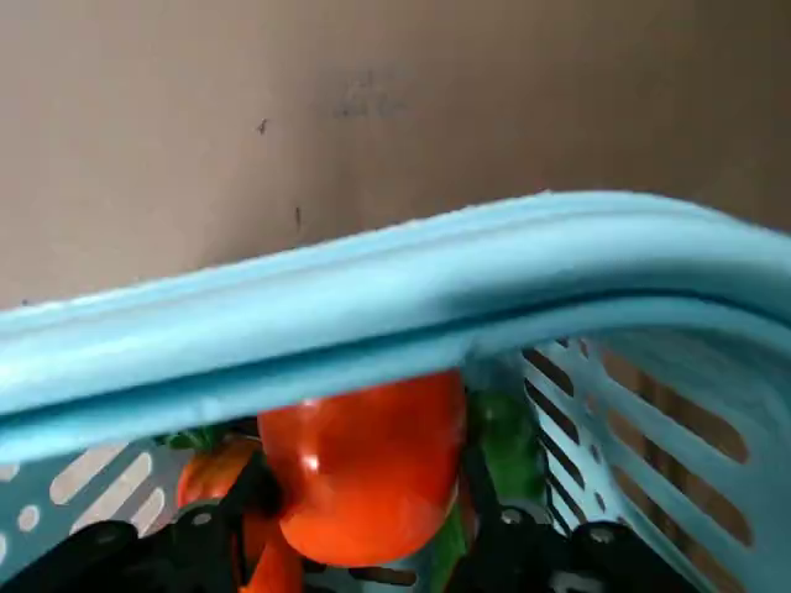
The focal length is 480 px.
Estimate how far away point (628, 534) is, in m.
0.099
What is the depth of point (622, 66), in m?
0.185
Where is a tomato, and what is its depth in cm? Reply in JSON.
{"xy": [363, 460], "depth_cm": 12.8}
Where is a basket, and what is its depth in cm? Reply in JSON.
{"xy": [630, 311], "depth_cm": 5.0}
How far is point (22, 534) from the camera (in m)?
0.132
